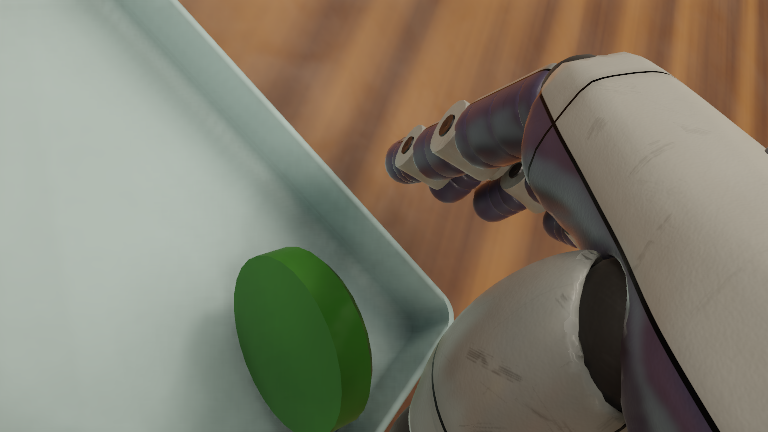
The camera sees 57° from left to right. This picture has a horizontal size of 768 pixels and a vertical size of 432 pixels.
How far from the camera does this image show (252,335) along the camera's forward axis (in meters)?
0.235

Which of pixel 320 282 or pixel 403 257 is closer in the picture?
pixel 320 282

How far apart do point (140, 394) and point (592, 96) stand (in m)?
0.171

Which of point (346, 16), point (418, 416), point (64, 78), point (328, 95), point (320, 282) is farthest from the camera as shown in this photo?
point (346, 16)

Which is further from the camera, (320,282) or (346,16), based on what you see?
(346,16)

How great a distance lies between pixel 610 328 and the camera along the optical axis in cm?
9.3

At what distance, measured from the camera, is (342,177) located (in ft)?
0.979

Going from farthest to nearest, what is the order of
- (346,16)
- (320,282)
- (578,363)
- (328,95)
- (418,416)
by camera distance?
1. (346,16)
2. (328,95)
3. (320,282)
4. (418,416)
5. (578,363)

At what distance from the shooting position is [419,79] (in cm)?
34.5

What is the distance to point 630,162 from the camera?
103 millimetres

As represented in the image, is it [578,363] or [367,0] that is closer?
[578,363]

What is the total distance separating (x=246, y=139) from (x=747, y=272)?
215 mm

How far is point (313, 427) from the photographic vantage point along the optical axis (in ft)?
0.712

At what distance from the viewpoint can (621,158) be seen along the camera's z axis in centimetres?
10.5

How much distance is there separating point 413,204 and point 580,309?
0.719 feet

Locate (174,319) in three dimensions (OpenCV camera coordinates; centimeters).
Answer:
(-7.1, 3.5, 23.6)

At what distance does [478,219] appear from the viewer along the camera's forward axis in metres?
0.335

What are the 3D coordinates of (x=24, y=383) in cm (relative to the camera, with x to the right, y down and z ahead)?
(-10.5, 4.9, 20.6)

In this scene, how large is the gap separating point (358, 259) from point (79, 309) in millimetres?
104

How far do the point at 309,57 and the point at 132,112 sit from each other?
3.47 inches

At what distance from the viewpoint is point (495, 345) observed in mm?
102

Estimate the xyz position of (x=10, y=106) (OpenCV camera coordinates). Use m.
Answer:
(-0.122, -0.036, 0.230)

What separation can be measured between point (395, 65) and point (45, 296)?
0.191 meters
